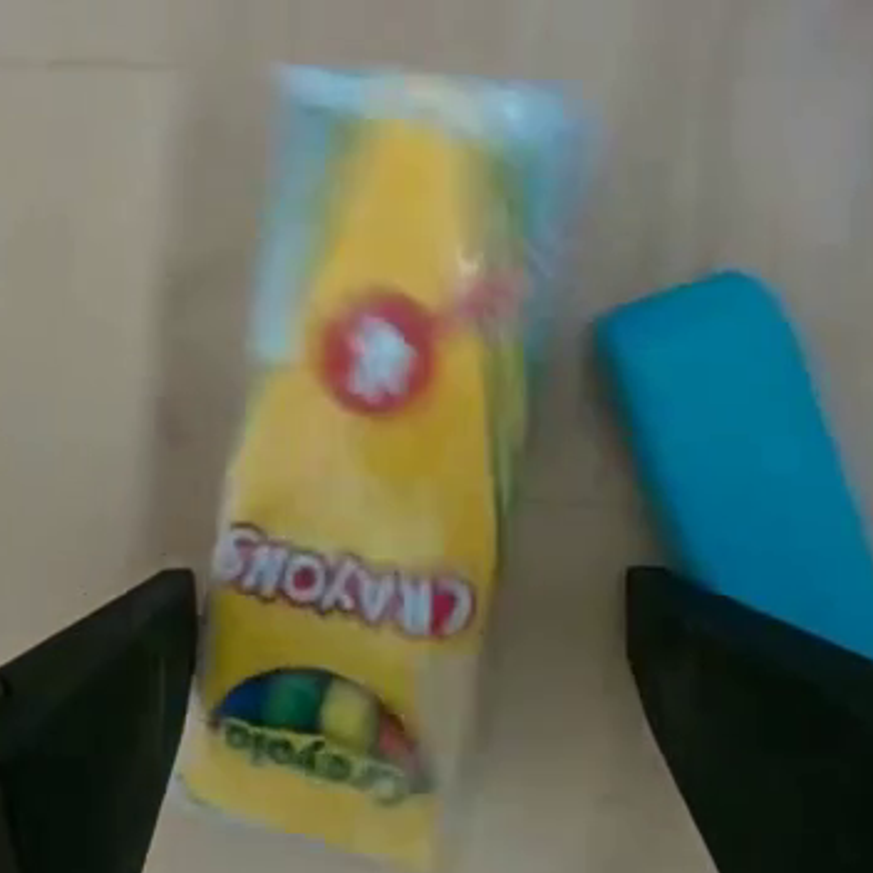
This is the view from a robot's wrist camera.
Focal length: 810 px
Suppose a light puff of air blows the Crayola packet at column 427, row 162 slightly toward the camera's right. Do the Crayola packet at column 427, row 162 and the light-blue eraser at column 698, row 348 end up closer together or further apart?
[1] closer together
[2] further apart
1
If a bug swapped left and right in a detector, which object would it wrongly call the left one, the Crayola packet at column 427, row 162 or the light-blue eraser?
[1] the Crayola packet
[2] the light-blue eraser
2
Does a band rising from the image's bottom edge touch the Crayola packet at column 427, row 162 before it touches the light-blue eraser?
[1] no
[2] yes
1
